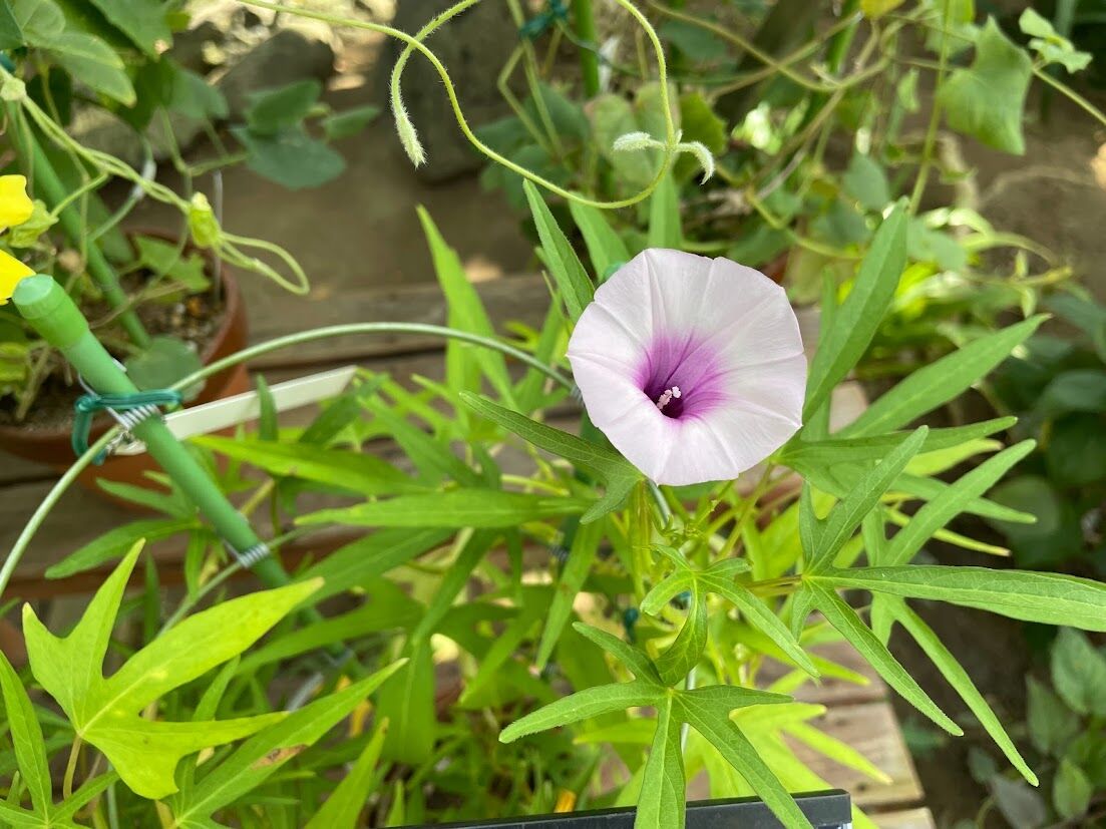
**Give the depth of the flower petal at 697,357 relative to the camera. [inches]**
13.0 in

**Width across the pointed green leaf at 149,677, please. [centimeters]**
8.8 cm

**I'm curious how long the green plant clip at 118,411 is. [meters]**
0.039 m

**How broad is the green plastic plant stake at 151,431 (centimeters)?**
1.0 cm

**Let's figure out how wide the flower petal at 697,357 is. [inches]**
2.5 in

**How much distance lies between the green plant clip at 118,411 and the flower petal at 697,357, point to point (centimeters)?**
20.5 cm

